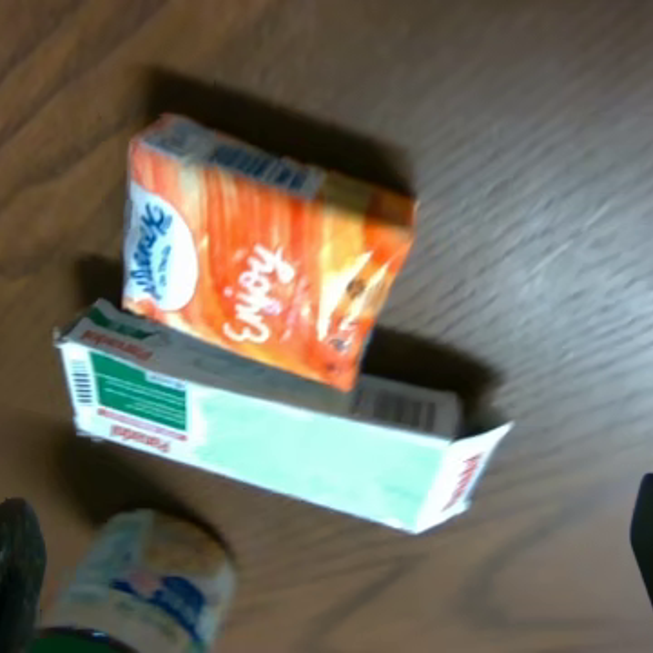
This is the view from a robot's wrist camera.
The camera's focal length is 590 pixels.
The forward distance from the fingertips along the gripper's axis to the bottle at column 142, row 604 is 87 mm.
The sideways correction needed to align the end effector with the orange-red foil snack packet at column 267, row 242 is 14 mm left.
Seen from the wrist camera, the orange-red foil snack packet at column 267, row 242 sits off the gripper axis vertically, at 29 mm up.
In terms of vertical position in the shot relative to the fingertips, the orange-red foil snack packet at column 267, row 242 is further up.
